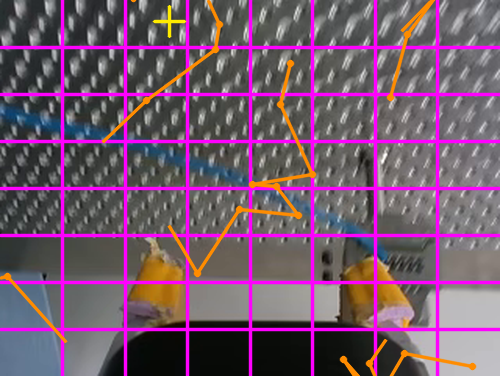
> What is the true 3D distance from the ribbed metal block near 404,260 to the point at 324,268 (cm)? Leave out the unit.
21.2
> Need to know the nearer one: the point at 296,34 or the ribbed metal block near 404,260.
ribbed metal block near 404,260
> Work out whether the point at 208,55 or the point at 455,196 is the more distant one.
point at 455,196
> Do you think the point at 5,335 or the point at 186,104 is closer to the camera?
point at 186,104
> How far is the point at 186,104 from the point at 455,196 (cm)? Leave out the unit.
21.4
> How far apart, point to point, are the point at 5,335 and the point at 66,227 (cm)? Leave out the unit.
31.2
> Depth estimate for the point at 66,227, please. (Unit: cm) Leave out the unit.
44.7
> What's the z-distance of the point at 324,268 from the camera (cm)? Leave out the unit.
44.1
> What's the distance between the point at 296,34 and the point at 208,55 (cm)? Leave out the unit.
5.7
